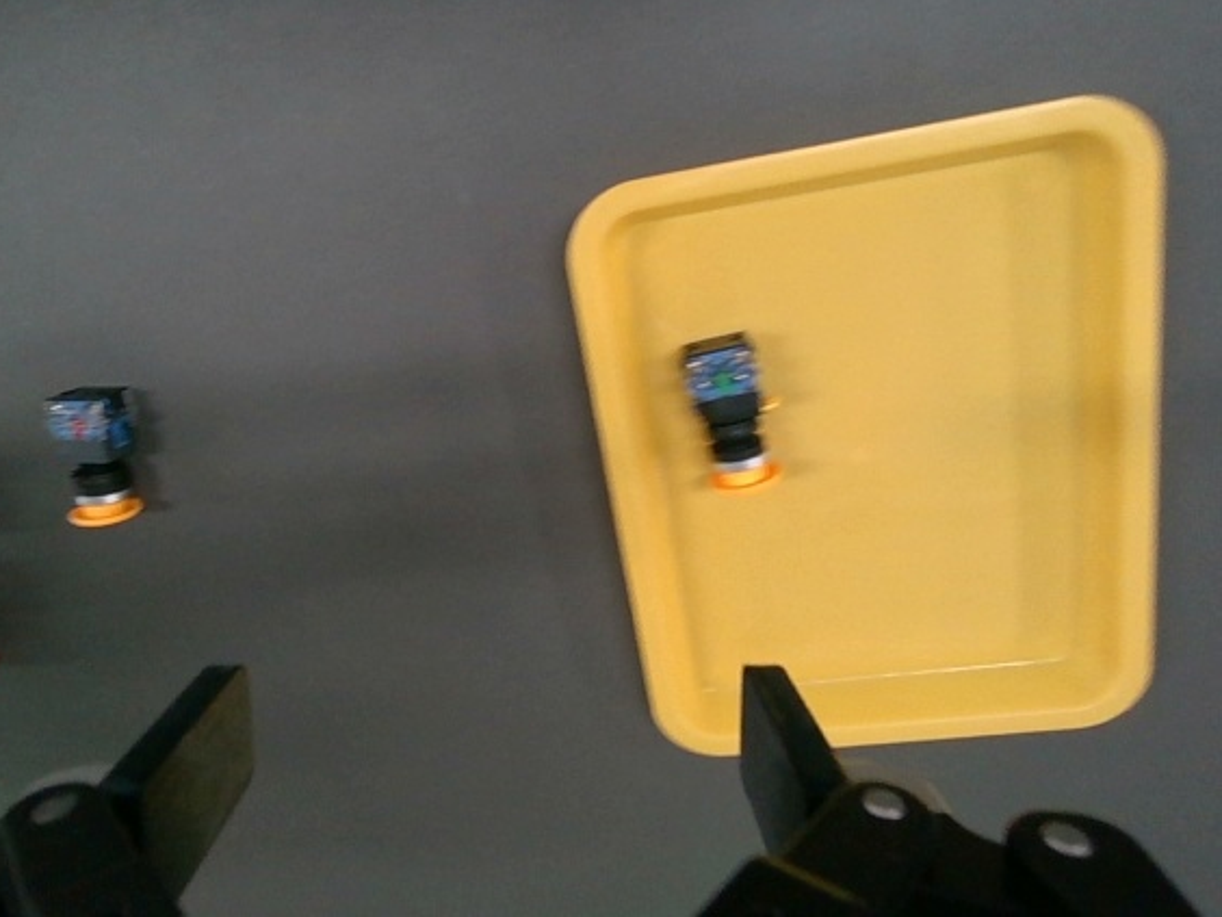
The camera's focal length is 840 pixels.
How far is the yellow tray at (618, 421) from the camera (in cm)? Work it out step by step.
True span: about 27.0 cm
Edge pixels: (610, 500), (1160, 397)
Apparent span = sqrt((1160 - 610)^2 + (500 - 397)^2) = 560 px
Depth = focal length * true span / apparent span = 840 * 27.0 / 560 = 40.5 cm
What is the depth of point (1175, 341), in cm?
41.4
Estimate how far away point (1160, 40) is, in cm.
37.4
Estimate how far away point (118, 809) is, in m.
0.111
